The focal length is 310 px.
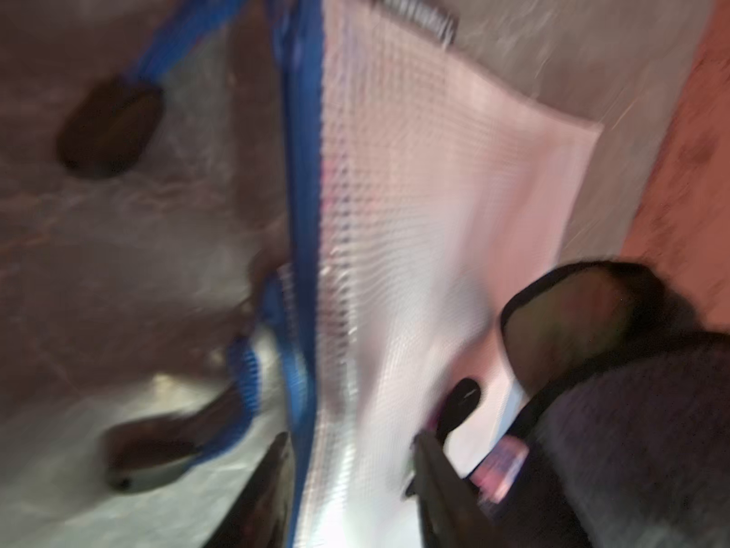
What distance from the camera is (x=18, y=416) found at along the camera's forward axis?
58 millimetres

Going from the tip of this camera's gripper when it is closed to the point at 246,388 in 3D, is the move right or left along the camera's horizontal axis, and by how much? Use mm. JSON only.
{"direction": "left", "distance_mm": 32}

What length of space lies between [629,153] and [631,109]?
2.27 inches

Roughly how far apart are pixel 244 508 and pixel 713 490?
0.136 m

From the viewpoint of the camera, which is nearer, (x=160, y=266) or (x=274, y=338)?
(x=160, y=266)

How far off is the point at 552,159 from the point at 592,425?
135 millimetres

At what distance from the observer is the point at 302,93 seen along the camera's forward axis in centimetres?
7.1

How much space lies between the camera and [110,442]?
0.233 feet

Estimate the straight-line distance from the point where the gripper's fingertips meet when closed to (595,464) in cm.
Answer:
9.6

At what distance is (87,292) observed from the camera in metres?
0.059

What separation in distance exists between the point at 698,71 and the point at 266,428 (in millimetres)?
594

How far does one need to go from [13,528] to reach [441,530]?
0.094 metres

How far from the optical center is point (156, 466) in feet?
0.258

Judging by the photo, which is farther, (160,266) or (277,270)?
(277,270)

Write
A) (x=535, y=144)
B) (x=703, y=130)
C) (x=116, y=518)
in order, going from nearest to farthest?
(x=116, y=518), (x=535, y=144), (x=703, y=130)

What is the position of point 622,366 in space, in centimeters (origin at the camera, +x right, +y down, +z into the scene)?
(9.6, 3.3, 11.9)

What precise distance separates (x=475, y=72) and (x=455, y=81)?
0.049 ft

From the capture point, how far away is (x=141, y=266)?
0.210 ft

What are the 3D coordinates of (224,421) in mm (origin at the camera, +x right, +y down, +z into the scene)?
(-43, 41, 91)

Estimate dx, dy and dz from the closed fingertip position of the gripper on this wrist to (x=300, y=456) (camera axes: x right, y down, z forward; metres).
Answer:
(-0.020, 0.011, 0.014)

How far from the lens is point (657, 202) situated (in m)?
0.442

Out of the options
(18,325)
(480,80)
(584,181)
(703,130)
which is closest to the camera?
(18,325)

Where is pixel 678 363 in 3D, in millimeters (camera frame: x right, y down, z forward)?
(107, 29, 109)

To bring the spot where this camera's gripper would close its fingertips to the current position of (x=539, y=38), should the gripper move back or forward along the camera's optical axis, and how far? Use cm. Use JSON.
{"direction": "forward", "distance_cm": 4.1}

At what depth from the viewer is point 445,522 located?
7.0cm

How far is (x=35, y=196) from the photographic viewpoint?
0.165ft
